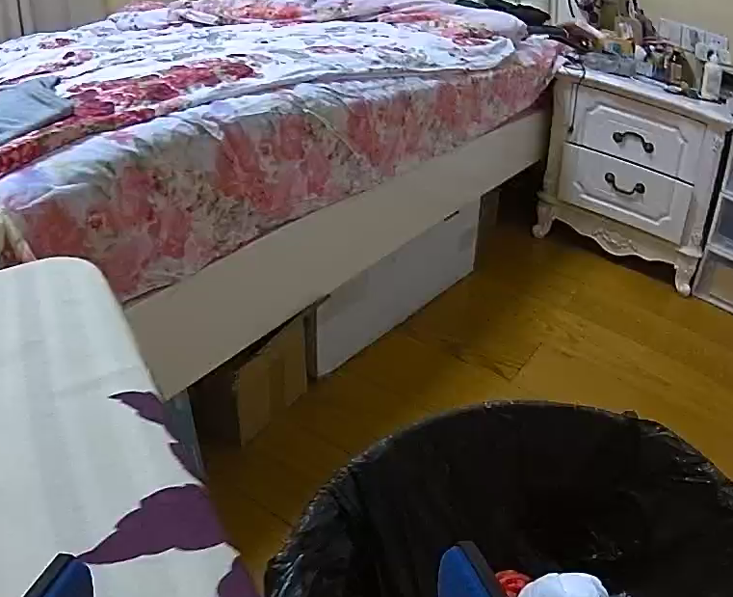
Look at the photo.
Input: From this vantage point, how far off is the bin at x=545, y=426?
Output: It's 0.323 meters away.
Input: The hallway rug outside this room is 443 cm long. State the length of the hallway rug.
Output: The hallway rug is 443 cm long.
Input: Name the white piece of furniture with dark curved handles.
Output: It is a nightstand.
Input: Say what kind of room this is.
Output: A bedroom
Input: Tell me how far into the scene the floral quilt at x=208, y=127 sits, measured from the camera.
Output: It's roughly 0.689 meters from the lens.
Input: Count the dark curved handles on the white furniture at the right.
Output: Two handles
